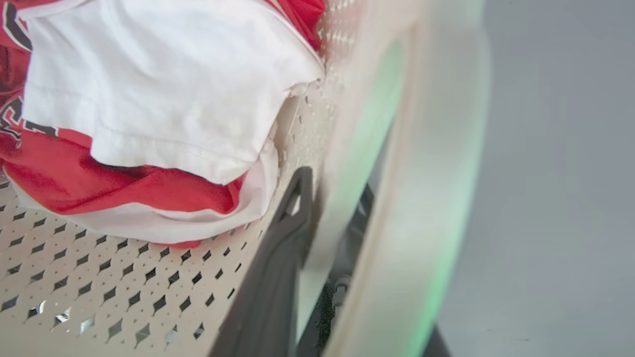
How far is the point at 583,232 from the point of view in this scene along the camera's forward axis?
393mm

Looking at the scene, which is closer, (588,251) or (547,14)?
(547,14)

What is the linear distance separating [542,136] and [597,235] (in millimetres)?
174

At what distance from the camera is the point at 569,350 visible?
489mm

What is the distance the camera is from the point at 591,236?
394 mm

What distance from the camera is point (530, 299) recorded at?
0.450m

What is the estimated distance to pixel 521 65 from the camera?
0.305 meters

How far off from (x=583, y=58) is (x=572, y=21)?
41 mm

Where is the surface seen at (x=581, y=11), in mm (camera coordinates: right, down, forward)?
(253, -160, 275)

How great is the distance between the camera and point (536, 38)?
291 mm

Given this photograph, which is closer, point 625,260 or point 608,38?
point 608,38

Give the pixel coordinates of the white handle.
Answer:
(438,141)

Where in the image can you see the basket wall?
(79,274)

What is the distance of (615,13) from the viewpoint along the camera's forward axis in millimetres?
273

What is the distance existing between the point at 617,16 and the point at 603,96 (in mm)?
81

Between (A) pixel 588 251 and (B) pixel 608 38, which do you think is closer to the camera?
(B) pixel 608 38

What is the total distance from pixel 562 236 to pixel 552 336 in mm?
196

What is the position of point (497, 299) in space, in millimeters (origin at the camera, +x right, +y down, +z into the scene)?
(261, 176, 454)

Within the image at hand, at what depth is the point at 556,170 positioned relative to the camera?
1.174 feet
